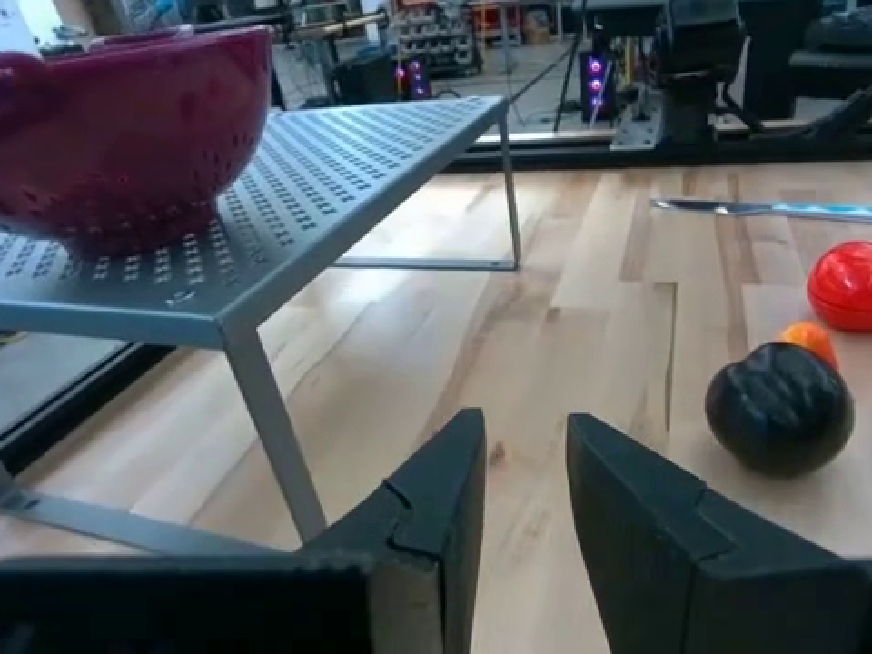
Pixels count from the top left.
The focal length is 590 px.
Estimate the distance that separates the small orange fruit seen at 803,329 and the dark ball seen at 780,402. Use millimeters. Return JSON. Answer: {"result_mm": 91}
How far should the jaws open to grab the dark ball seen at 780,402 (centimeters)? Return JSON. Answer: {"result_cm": 5.5}
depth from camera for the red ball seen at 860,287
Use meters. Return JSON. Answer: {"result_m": 0.335}
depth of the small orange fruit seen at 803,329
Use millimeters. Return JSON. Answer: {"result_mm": 313}
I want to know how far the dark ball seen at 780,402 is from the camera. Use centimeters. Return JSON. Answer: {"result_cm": 24.3}
